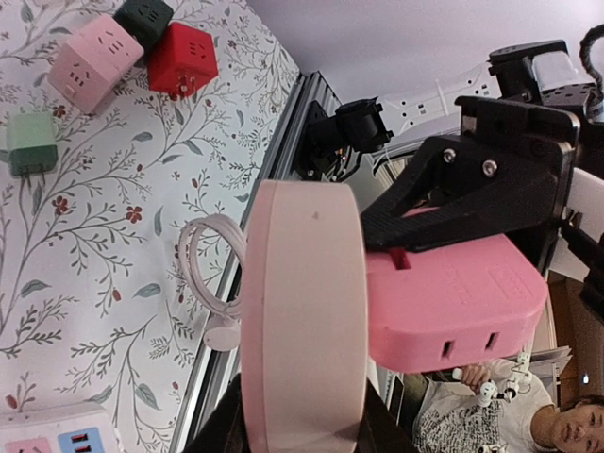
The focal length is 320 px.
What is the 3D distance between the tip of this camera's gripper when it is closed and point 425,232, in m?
0.063

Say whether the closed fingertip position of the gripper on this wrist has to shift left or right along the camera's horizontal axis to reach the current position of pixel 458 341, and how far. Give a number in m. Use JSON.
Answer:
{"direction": "right", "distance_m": 0.038}

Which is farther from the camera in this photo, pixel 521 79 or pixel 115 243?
pixel 521 79

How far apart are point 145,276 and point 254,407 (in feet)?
0.805

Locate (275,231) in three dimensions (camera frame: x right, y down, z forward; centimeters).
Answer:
(-0.6, 0.2, 7.8)

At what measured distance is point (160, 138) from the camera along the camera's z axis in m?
0.319

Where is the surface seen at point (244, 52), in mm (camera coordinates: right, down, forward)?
(-89, -278, 475)

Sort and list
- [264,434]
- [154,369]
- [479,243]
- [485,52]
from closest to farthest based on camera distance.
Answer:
[264,434], [479,243], [154,369], [485,52]

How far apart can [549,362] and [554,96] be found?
3166mm

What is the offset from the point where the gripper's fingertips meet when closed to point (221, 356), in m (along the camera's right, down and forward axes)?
(-0.084, 0.093, 0.229)

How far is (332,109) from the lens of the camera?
0.696 metres

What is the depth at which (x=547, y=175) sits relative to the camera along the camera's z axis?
3.65 inches

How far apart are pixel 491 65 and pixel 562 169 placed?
394 millimetres

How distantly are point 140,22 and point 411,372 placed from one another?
0.345 meters

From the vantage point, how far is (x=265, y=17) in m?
0.574

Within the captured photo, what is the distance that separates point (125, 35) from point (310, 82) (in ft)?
1.570

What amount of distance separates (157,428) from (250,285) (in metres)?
0.270

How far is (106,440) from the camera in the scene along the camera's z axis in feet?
0.572

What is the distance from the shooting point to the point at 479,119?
12.9 cm

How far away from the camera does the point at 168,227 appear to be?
30.7cm

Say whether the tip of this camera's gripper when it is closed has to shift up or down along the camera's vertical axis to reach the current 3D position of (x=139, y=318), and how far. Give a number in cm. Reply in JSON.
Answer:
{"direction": "down", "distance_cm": 3.5}

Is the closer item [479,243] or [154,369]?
[479,243]

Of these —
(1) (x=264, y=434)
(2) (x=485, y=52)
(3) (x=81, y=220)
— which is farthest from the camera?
(2) (x=485, y=52)

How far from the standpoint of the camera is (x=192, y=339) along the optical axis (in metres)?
0.299

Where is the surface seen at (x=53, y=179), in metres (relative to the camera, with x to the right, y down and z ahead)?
(-0.206, -0.035, 0.216)

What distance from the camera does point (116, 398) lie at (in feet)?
0.713

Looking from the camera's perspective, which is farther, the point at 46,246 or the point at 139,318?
the point at 139,318
